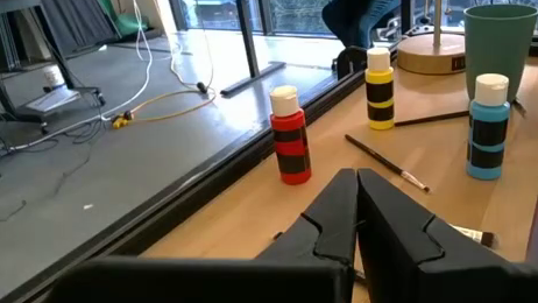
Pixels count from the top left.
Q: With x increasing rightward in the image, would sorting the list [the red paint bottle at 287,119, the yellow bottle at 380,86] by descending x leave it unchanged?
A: No.
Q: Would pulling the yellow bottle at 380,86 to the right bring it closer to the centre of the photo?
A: No.
